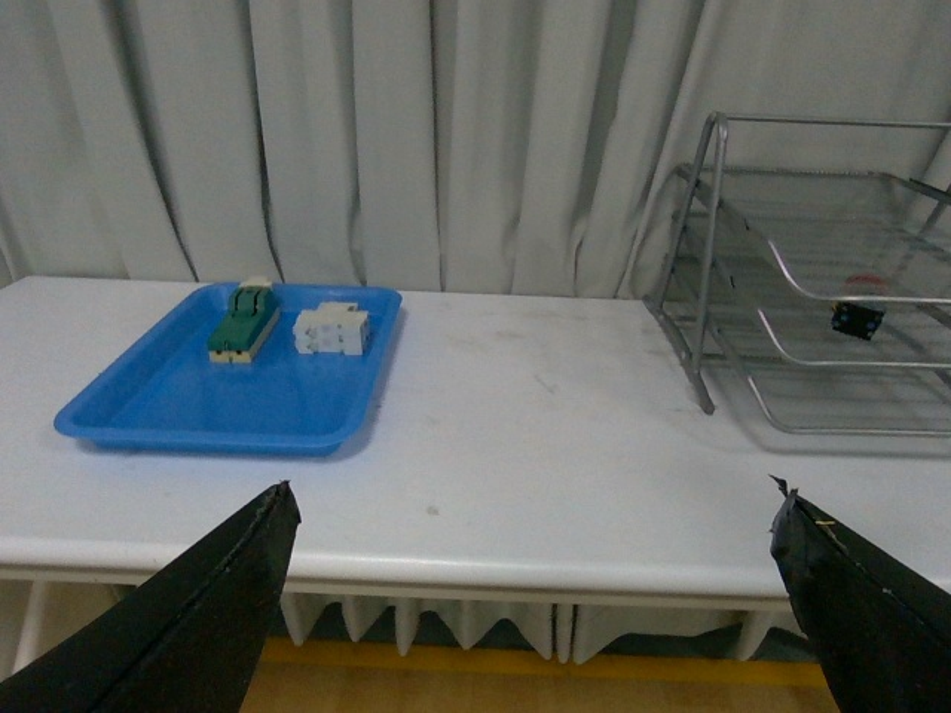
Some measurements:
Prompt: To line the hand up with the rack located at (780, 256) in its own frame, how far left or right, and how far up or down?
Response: right 23.2 centimeters, down 8.8 centimeters

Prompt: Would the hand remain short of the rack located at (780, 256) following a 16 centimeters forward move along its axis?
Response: yes

